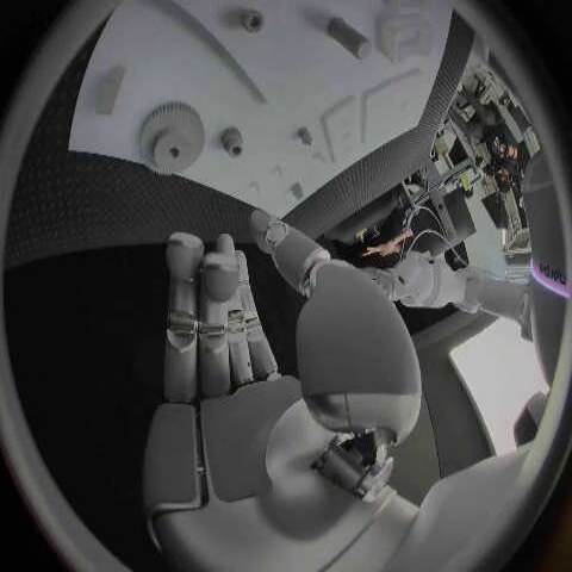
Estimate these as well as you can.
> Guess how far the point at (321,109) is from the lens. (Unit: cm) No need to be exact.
15 centimeters
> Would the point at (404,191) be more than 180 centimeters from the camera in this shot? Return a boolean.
False
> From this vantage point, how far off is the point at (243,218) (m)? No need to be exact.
0.32 meters
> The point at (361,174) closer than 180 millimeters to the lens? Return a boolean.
False
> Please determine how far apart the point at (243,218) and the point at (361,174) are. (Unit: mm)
320 millimeters
